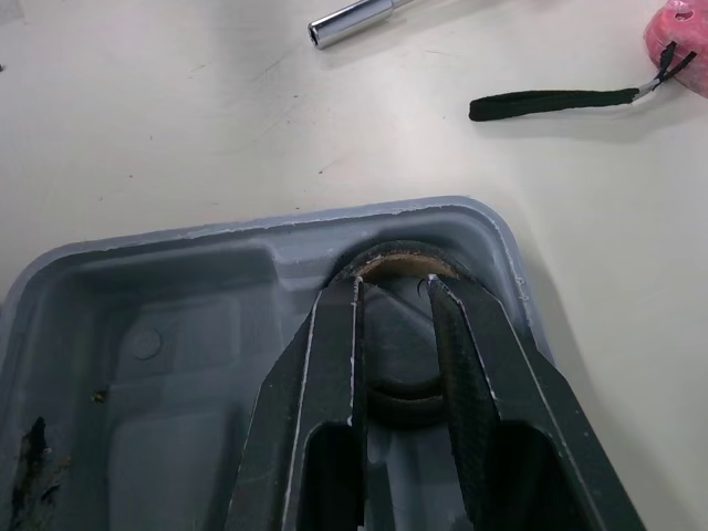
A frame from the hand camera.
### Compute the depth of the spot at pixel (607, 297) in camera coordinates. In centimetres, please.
11.9 cm.

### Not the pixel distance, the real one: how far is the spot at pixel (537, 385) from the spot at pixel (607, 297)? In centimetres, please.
7.2 cm.

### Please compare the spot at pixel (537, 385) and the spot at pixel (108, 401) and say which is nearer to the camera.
The spot at pixel (537, 385).

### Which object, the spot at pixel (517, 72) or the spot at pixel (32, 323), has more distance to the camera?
The spot at pixel (517, 72).

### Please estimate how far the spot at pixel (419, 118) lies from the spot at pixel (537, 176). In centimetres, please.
4.3 cm.

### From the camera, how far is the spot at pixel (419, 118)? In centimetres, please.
14.9 cm.

